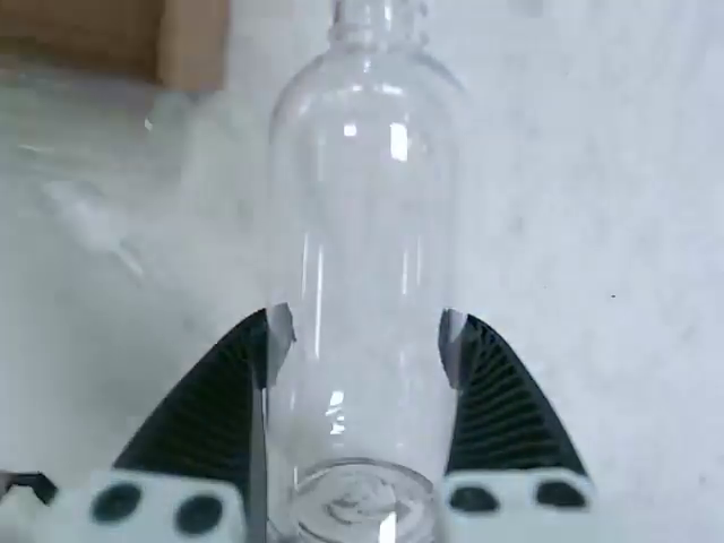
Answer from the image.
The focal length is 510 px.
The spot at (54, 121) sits 217 millimeters from the camera.
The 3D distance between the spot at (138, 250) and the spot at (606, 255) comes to 210 millimeters.
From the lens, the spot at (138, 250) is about 234 millimeters away.
